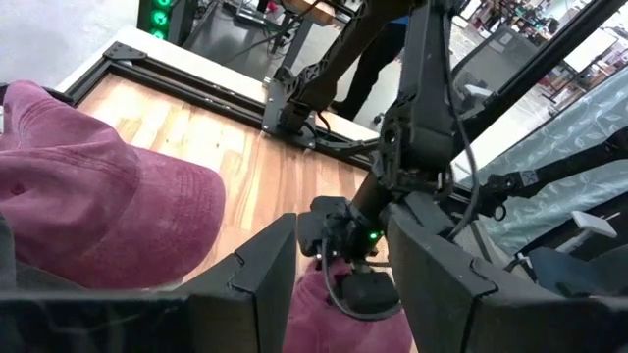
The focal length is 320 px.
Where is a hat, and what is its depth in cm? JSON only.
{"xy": [112, 207], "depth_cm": 23.5}
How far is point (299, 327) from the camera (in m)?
0.406
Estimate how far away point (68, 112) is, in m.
0.260
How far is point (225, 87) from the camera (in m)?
0.713
